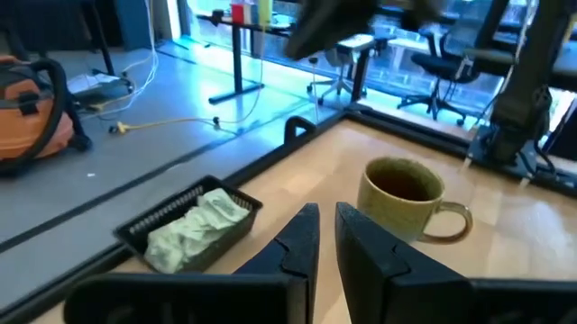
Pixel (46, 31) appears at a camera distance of two hundred ninety-two centimetres.
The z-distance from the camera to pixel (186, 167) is two hundred centimetres.
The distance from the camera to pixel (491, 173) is sixty-one centimetres.
